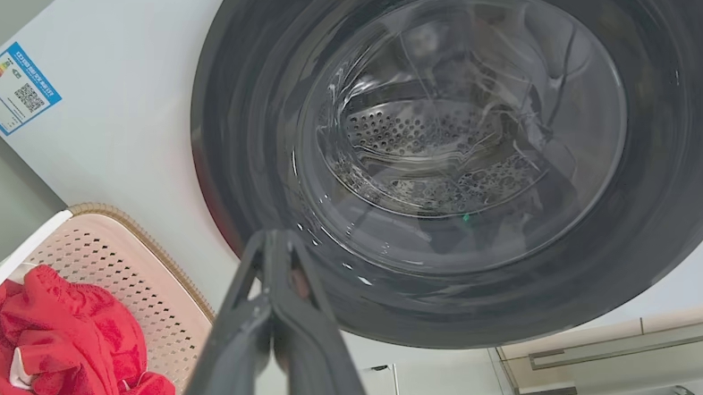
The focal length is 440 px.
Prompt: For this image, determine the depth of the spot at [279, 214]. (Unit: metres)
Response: It's 0.456 metres away.

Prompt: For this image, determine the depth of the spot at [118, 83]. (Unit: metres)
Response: It's 0.414 metres away.

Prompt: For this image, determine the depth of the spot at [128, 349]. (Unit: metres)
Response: It's 0.456 metres away.

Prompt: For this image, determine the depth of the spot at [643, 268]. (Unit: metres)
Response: It's 0.458 metres away.

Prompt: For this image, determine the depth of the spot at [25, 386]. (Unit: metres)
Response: It's 0.336 metres away.

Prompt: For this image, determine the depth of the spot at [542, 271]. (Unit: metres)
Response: It's 0.500 metres away.

